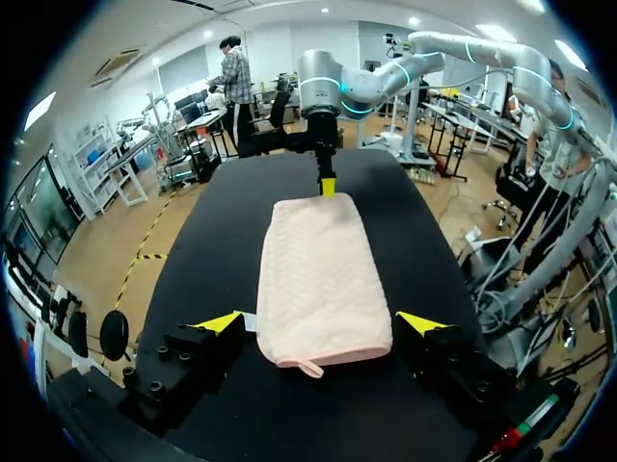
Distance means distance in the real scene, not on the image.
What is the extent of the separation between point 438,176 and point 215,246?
2206mm

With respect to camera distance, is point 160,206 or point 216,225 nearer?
point 216,225

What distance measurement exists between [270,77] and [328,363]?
184.04 inches

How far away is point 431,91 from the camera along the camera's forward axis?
10.174 ft

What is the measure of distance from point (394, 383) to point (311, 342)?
5.63 inches

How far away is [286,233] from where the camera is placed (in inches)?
15.41

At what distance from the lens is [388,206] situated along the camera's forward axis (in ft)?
1.591

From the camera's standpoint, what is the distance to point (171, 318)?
0.303 meters

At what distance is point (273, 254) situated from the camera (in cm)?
37.1

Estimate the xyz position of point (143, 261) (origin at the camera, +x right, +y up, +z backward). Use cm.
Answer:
(-153.1, -20.3, -131.5)

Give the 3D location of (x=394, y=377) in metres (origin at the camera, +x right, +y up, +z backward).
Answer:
(0.115, -0.205, -0.233)

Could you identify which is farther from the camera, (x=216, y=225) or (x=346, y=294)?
(x=216, y=225)

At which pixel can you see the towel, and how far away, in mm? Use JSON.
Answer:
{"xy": [318, 279], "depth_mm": 317}

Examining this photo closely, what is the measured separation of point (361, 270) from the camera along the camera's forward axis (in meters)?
0.322

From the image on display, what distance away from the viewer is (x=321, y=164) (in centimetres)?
37.0

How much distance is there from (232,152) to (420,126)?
10.369 ft

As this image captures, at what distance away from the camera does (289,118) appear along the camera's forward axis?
10.280ft

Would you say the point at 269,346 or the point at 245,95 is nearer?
the point at 269,346
